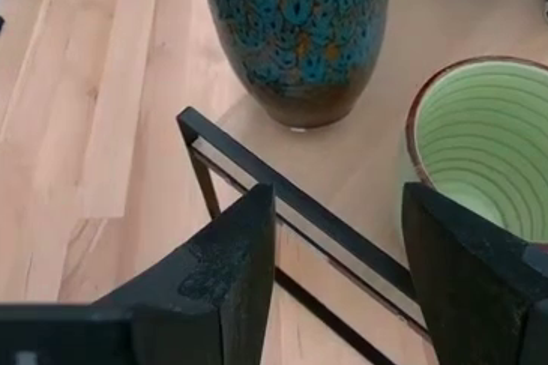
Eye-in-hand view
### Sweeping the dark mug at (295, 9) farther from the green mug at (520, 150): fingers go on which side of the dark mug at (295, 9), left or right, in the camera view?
right

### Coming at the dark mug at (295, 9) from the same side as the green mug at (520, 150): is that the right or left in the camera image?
right

